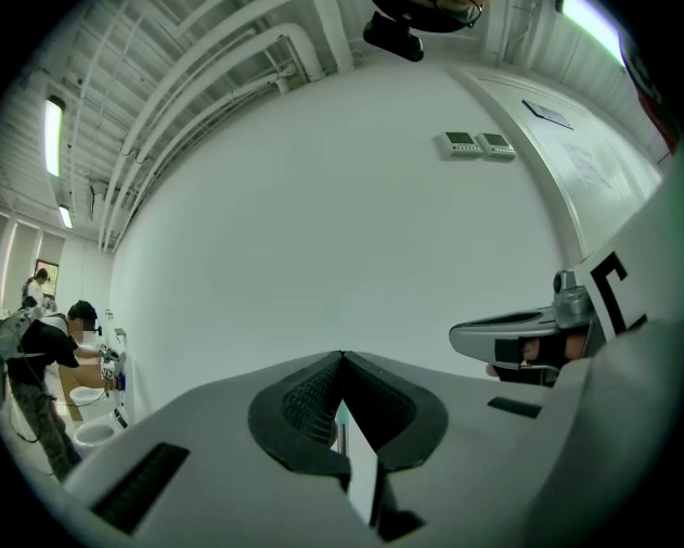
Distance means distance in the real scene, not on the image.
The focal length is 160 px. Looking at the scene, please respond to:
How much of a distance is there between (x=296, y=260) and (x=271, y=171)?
0.340 m

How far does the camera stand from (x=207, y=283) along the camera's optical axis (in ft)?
1.449

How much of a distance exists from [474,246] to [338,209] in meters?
0.291

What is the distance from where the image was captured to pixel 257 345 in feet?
1.130

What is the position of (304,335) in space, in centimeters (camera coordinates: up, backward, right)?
(-12.6, -31.6, -7.7)

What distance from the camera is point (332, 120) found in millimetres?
438

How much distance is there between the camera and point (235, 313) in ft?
1.252

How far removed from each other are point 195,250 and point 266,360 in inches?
20.38

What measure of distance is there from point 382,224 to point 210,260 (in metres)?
0.538

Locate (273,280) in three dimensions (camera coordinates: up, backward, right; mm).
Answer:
(-15, -364, -159)

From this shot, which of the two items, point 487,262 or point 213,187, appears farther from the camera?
point 213,187

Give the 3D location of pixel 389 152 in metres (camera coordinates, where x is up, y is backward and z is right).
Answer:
(0.307, -0.349, 0.121)

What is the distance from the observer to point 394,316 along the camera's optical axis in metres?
0.279

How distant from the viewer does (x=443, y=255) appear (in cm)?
27.4

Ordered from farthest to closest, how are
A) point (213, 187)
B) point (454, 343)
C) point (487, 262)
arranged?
1. point (213, 187)
2. point (487, 262)
3. point (454, 343)

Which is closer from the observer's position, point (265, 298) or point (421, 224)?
point (421, 224)

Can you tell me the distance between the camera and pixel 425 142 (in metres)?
0.329

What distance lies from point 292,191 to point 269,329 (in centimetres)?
35.7

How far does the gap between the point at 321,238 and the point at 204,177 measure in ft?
2.803

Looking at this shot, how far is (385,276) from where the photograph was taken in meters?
0.297

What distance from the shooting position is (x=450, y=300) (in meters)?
0.257

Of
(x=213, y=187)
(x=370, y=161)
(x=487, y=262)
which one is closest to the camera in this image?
(x=487, y=262)

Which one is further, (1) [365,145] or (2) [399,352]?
(1) [365,145]
